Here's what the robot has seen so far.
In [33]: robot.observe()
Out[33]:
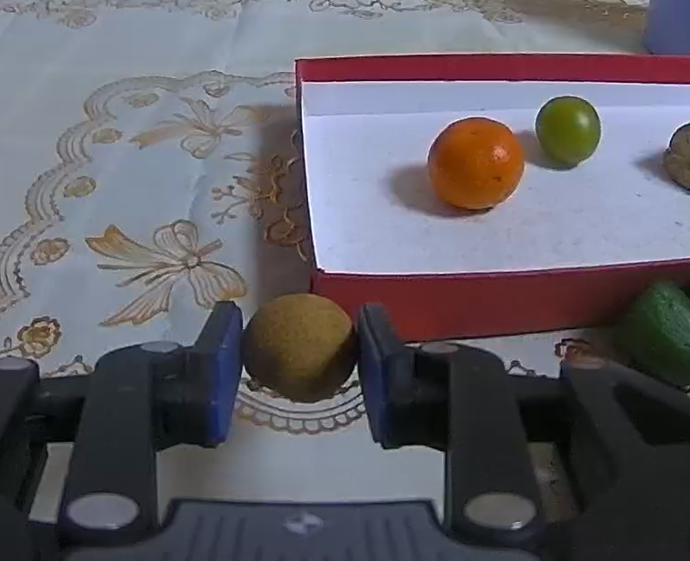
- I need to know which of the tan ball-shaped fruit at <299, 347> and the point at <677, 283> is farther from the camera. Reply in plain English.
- The farther one is the point at <677, 283>.
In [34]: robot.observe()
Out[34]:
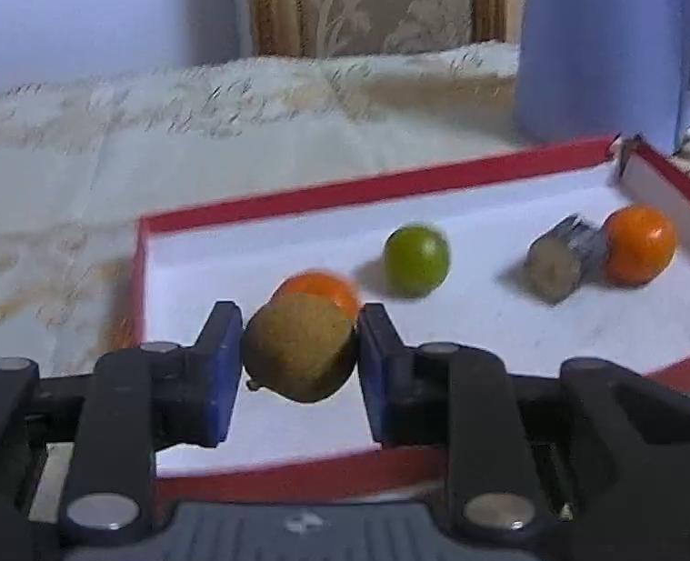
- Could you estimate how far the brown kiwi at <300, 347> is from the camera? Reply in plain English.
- About 13 centimetres.
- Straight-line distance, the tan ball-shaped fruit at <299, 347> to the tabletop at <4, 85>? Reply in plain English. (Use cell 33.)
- That's roughly 38 centimetres.
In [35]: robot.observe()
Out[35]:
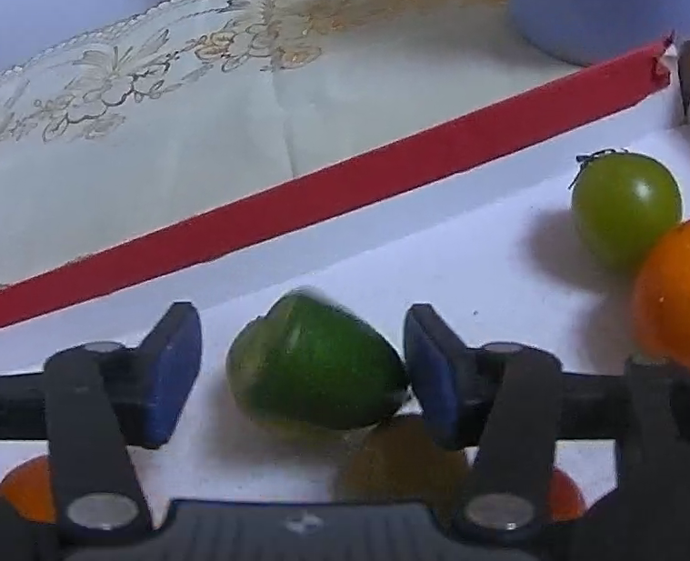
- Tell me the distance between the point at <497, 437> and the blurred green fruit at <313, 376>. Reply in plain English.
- Best guess: 7 centimetres.
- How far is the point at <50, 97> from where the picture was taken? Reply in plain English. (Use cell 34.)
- The point at <50, 97> sits about 62 centimetres away.
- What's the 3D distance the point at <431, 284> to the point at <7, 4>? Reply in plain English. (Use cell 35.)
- 75 centimetres or so.
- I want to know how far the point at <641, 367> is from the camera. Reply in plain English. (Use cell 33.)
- Close to 23 centimetres.
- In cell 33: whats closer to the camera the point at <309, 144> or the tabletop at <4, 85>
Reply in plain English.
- Should be the point at <309, 144>.
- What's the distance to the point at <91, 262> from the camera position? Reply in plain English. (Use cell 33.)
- That's 27 centimetres.
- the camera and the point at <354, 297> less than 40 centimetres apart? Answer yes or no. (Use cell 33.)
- Yes
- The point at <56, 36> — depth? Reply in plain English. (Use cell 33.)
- Looks like 48 centimetres.
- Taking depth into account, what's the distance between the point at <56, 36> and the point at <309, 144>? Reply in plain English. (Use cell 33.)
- Roughly 27 centimetres in a straight line.
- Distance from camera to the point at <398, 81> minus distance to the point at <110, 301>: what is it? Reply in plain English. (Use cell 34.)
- 27 centimetres more distance.
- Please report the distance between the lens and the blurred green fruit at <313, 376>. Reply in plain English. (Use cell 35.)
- It's 14 centimetres away.
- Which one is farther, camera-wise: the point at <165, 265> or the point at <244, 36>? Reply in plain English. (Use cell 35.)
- My answer is the point at <244, 36>.
